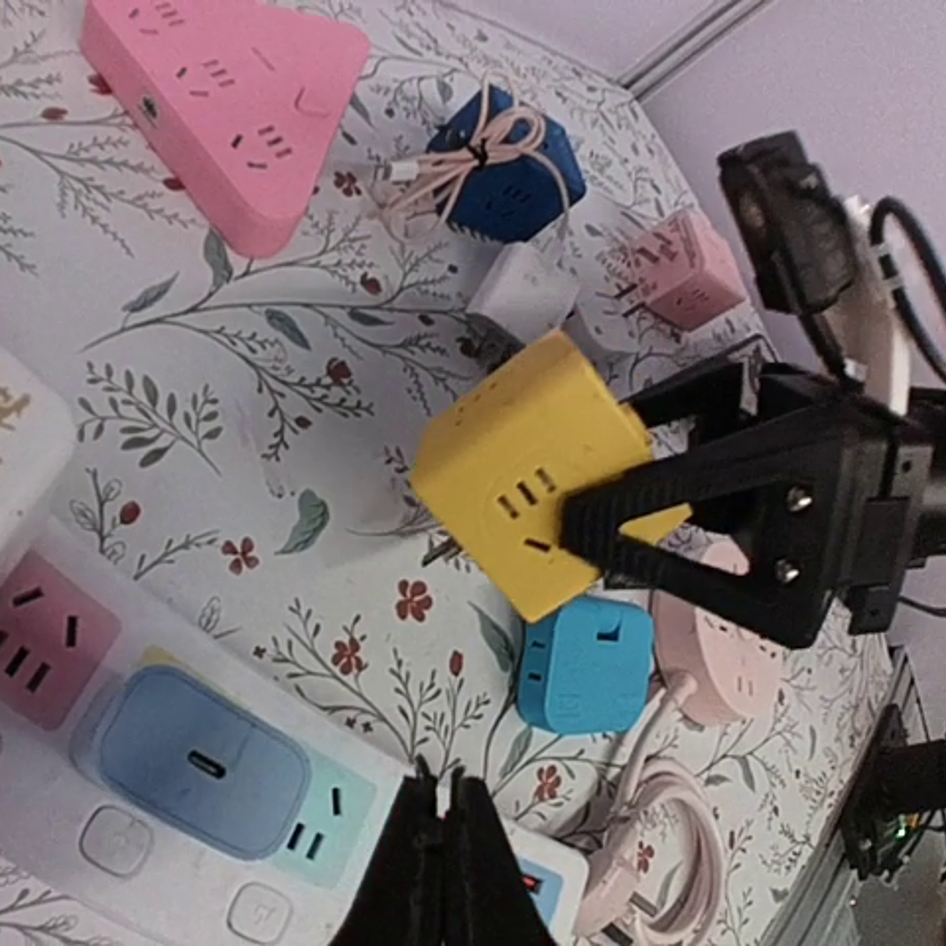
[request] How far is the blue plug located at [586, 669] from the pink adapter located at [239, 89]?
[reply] Approx. 27.3 centimeters.
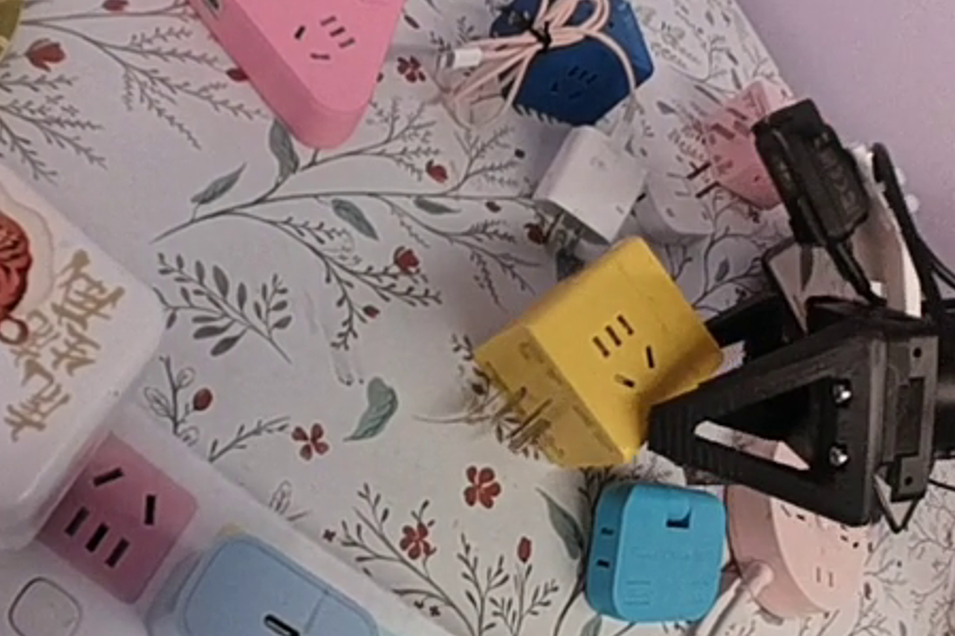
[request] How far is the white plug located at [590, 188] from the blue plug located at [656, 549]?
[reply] Approx. 16.2 centimeters.
